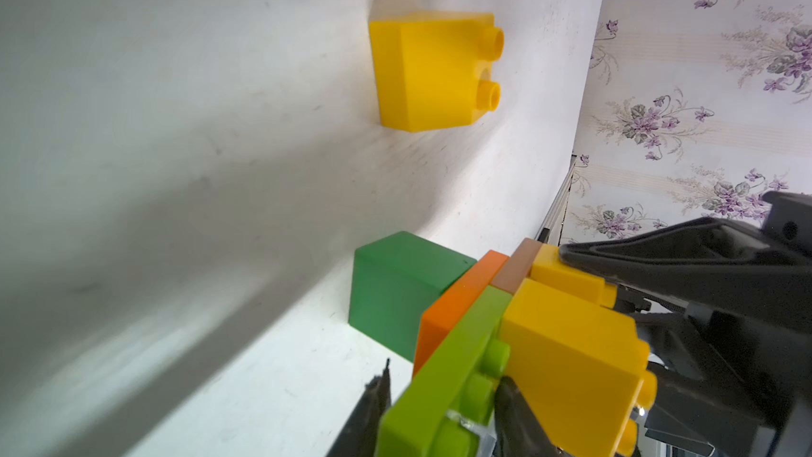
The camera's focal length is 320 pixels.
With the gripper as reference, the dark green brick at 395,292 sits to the left.
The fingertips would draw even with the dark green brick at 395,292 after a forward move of 0.033 m.
